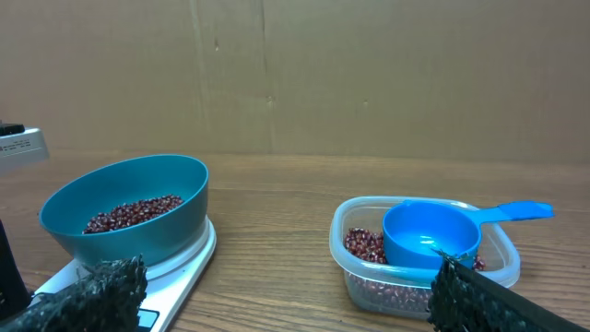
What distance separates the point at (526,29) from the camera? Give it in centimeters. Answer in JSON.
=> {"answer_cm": 48.0}
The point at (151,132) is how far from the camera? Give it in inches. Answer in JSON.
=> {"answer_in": 27.2}
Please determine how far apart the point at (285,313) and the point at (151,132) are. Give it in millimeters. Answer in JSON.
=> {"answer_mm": 555}
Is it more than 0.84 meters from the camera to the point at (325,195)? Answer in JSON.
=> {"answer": false}
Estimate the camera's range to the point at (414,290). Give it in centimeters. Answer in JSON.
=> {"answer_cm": 25.3}
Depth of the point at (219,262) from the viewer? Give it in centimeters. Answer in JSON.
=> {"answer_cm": 36.2}
